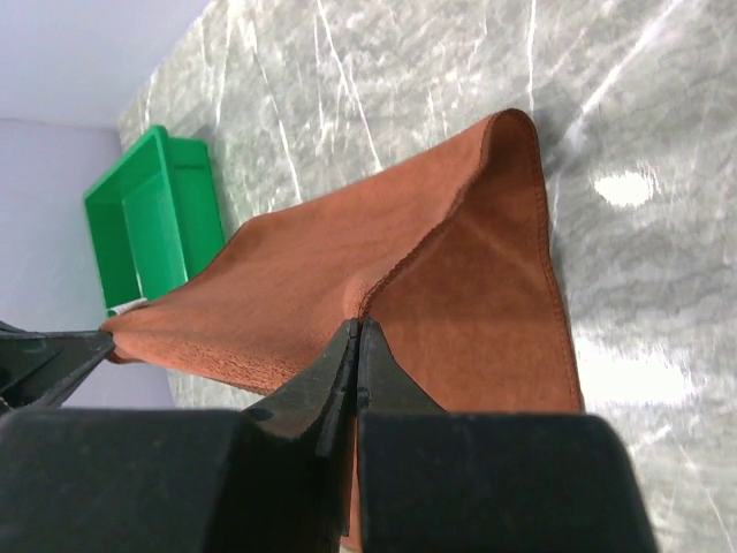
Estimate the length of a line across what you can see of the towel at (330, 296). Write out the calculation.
True span ≈ 32.1 cm
Edges: (112, 333), (550, 259)
Apparent span = √((550 − 112)² + (333 − 259)²) = 444 px
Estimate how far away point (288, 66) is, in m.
0.424
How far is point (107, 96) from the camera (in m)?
0.684
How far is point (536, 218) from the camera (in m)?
0.277
